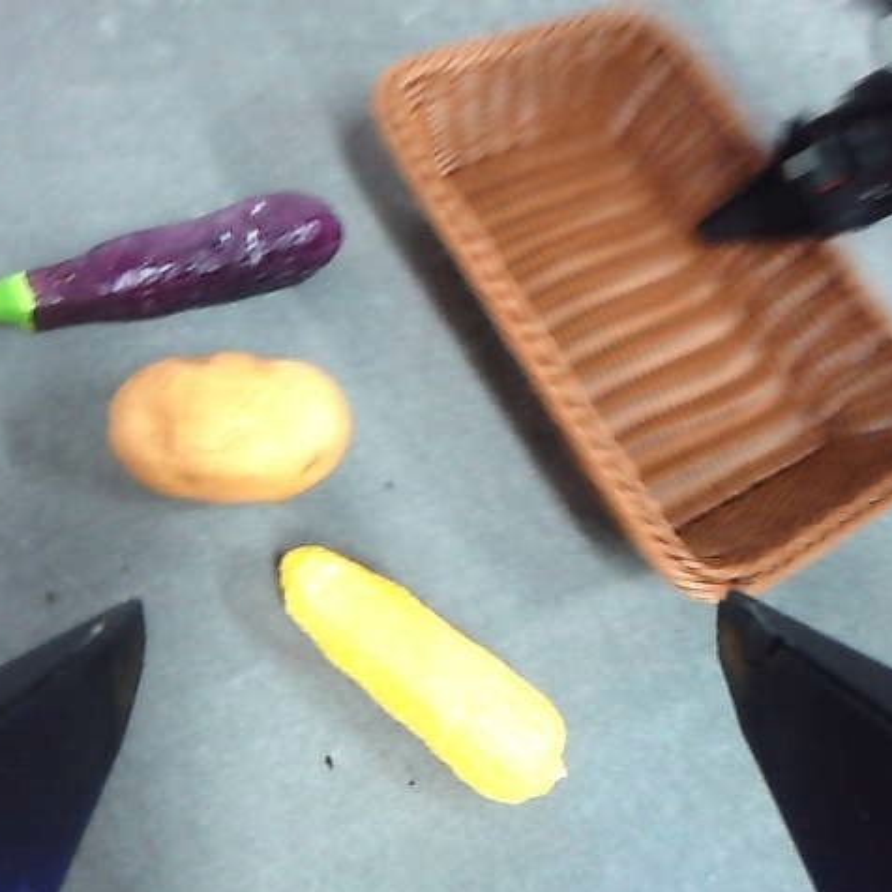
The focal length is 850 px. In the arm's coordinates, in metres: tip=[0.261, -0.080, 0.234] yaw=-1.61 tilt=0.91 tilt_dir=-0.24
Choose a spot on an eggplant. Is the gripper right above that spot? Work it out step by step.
Eggplant: pixel (186, 257)
Going straight down, the gripper lands at: (284, 815)
Error right in the picture ~ -0.067 m
Error up in the picture ~ 0.221 m
Picture right, in the arm's axes = (cos(yaw), sin(yaw)) = (cos(-1.61), sin(-1.61)) = (-0.039, -0.999)
Picture up, in the arm's axes = (-sin(yaw), cos(yaw)) = (0.999, -0.039)
Move = error right * picture right + error up * picture up = -0.067 * (-0.039, -0.999) + 0.221 * (0.999, -0.039) = (0.223, 0.058) m
Goal = tip + move = (0.261, -0.080) + (0.223, 0.058) = (0.484, -0.022) m
Length of the move = sqrt(0.223**2 + 0.058**2) = 0.230 m
Lined up (within 0.02 m)? 0.230 >= 0.02, so no
